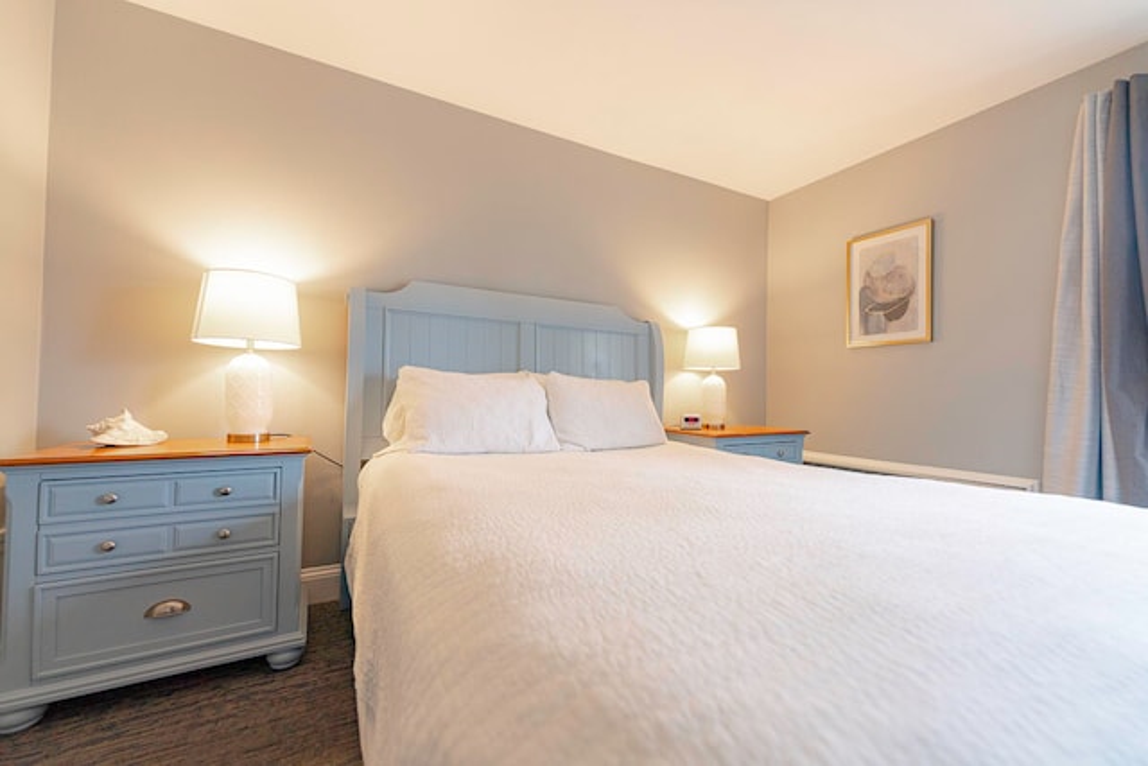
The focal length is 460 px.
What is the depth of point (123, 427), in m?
1.506
